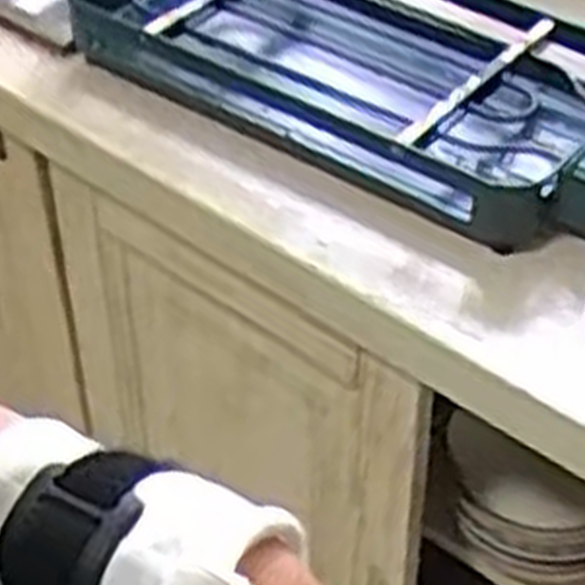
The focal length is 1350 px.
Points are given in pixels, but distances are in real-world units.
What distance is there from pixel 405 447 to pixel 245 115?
28.5 cm

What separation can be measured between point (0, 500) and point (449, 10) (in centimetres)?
81.6

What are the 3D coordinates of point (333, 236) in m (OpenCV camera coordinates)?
(0.030, -0.042, 0.997)

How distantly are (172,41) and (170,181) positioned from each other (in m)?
0.12

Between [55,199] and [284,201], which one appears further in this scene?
[55,199]

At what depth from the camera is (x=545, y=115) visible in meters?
1.04

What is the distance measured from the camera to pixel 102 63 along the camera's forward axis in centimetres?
113.3

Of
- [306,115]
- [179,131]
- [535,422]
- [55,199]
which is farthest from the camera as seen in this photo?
[55,199]

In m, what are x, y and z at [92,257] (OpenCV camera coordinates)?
(-0.179, -0.031, 1.214)

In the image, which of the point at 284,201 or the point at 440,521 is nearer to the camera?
the point at 284,201

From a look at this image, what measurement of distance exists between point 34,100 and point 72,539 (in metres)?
0.81

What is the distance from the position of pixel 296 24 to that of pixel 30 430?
31.75 inches

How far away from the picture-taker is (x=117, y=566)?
0.36 meters

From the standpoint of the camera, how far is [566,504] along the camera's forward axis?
1.07 m

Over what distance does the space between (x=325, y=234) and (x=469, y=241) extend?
11.3 centimetres

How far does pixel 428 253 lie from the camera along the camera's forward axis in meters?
0.97

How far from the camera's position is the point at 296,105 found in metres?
0.99

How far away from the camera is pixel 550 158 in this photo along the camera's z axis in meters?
1.01

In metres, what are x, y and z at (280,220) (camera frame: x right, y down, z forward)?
(-0.009, -0.054, 1.017)

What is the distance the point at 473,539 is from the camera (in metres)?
1.17

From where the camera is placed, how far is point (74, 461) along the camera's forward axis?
0.39 m

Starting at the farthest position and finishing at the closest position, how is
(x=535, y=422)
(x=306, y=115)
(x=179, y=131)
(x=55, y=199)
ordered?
(x=55, y=199) → (x=179, y=131) → (x=306, y=115) → (x=535, y=422)

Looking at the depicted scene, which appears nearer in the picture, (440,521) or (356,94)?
(356,94)
